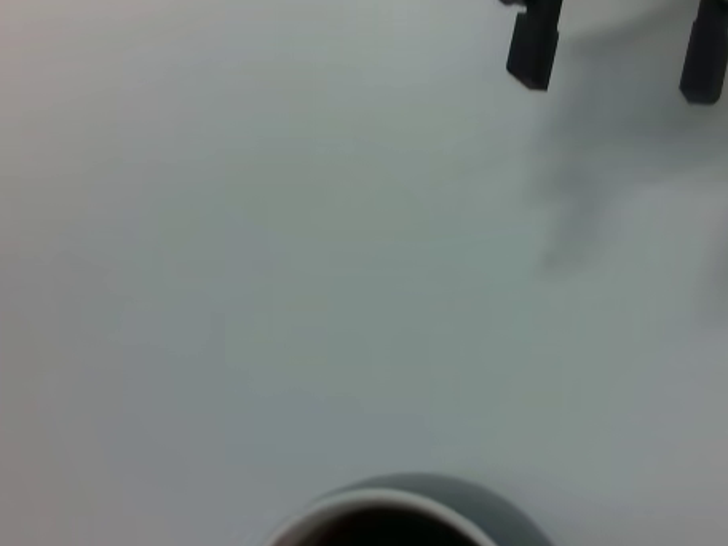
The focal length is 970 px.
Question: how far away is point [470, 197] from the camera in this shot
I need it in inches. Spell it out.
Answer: thirteen inches

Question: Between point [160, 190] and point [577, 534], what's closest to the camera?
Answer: point [577, 534]

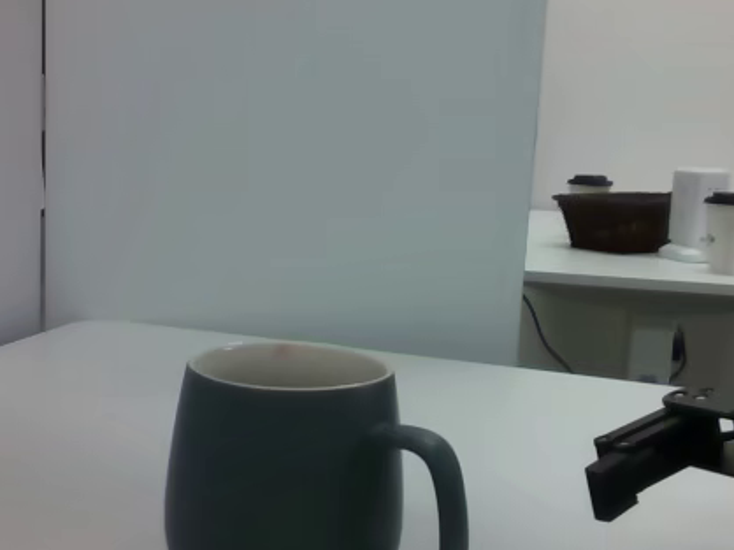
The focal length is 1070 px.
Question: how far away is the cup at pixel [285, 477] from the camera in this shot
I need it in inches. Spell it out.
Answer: fifteen inches

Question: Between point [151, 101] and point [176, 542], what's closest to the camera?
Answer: point [176, 542]

